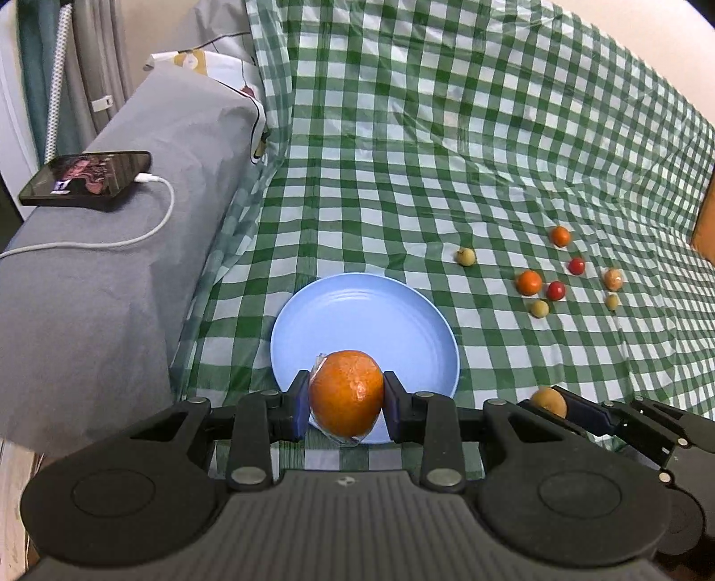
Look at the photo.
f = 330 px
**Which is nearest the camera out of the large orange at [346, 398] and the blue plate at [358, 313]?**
large orange

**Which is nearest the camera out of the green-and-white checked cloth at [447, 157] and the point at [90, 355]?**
point at [90, 355]

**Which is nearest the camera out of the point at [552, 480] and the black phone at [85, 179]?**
point at [552, 480]

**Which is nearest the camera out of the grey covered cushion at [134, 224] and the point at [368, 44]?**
grey covered cushion at [134, 224]

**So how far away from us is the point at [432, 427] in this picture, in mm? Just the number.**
81

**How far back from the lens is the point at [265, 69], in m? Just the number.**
0.441

